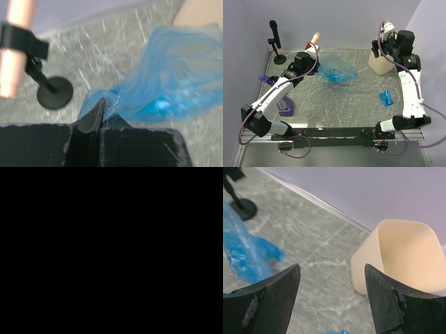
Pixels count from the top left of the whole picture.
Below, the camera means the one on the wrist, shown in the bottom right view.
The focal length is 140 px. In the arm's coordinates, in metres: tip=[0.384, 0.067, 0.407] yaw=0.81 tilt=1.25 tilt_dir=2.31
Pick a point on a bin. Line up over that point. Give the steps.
Bin: pixel (404, 254)
Spot straight below the gripper: (313, 291)
Error right in the picture ≈ 0.319 m
Error up in the picture ≈ 0.133 m
Picture right, in the arm's axes = (cos(yaw), sin(yaw)) = (cos(0.81), sin(0.81)) = (0.689, 0.724)
Picture up, in the arm's axes = (-sin(yaw), cos(yaw)) = (-0.724, 0.689)
Move = error right × picture right + error up × picture up = 0.319 × (0.689, 0.724) + 0.133 × (-0.724, 0.689) = (0.123, 0.323) m
Goal = tip + move = (0.384, 0.067) + (0.123, 0.323) = (0.507, 0.390) m
Distance to move = √(0.123² + 0.323²) = 0.346 m
Lined up already (within 0.02 m)? 0.346 ≥ 0.02, so no
